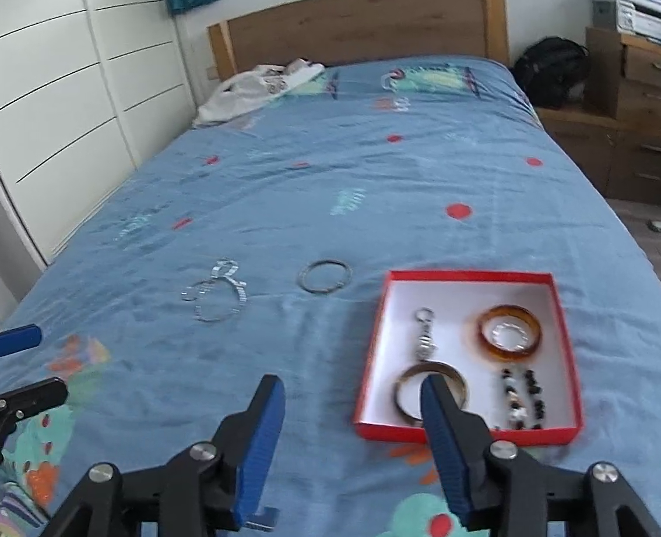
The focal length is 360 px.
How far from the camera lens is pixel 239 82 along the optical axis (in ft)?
4.932

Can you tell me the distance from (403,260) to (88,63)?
165.4cm

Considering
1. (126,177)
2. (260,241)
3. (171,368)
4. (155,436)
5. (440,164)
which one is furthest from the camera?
(126,177)

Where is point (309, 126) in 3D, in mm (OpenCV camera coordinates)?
(-70, -458, 1089)

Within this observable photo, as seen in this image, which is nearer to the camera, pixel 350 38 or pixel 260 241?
pixel 260 241

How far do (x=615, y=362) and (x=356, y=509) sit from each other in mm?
312

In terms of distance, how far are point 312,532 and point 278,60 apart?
2.000 metres

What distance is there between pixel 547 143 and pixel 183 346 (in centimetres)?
99.1

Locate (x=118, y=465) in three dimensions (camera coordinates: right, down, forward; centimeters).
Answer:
(-25.5, 22.5, 32.1)

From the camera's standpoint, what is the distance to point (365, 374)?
1.081 feet

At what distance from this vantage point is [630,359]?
11.31 inches

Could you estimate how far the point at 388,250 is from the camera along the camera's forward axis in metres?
0.526

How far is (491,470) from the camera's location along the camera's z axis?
6.7 cm

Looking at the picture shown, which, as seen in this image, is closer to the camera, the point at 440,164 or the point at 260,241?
the point at 260,241

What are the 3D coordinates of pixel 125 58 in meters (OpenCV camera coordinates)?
(-1.050, -1.076, 1.368)

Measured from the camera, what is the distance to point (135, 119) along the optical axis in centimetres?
152.4

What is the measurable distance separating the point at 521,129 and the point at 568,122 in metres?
0.640

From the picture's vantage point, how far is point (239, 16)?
157.1 cm

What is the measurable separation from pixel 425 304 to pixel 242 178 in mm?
594

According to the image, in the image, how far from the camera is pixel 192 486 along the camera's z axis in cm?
6.3

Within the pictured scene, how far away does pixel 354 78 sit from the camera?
1355 mm

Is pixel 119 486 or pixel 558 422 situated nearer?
pixel 119 486

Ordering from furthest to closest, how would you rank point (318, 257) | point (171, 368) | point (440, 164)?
point (440, 164) → point (318, 257) → point (171, 368)
